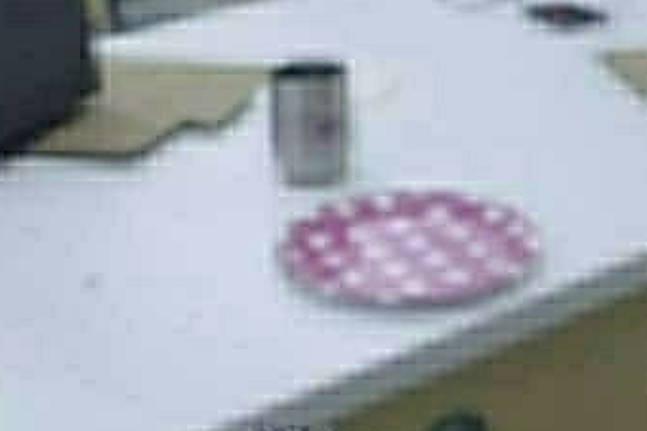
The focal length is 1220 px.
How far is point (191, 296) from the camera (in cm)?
99.7
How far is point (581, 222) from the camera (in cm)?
108.5
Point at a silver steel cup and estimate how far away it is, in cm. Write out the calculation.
Pixel: (310, 90)
Opposite edges: (311, 61), (311, 185)
Apparent size = 185 - 61 = 124 px
Real size ≈ 12.2 cm
Distance from the camera = focal length × real size / apparent size = 1220 × 12.2 / 124 = 120.0 cm
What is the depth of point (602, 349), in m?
1.099
